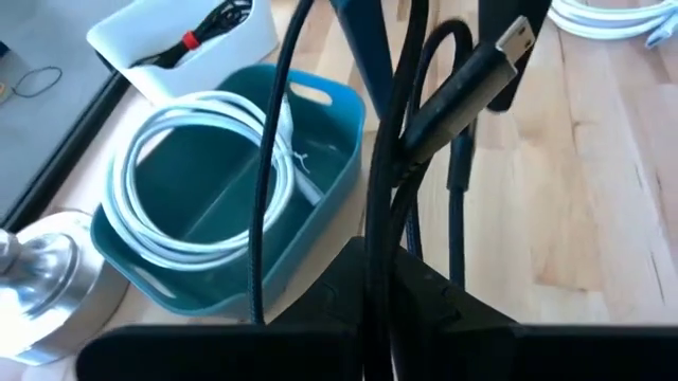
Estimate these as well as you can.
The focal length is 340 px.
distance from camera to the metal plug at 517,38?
9.0cm
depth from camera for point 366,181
31.9cm
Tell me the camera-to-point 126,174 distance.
25.2cm
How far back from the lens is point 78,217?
31.6cm
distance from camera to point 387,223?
8.4cm
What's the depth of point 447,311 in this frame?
6.2cm
